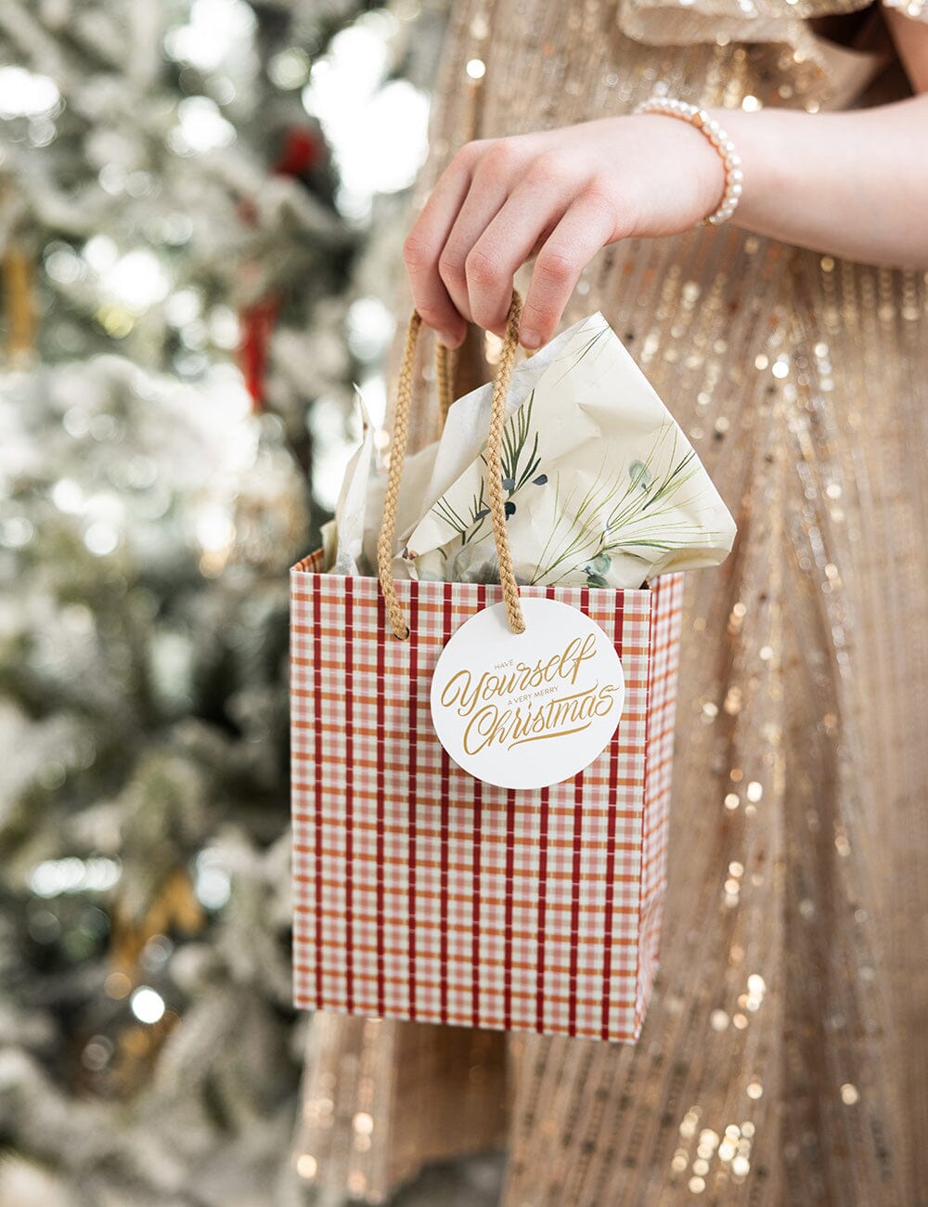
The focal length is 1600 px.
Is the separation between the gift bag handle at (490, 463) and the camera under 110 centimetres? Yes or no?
Yes
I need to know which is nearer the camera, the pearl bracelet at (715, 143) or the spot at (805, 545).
The pearl bracelet at (715, 143) is the nearer one.
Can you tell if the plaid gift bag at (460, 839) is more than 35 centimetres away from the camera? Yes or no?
Yes
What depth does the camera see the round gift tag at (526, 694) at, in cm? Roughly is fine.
Roughly 50 centimetres.
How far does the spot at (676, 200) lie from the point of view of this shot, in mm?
The camera is 533 millimetres from the spot at (676, 200).
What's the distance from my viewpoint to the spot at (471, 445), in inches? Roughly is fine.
That's 21 inches.
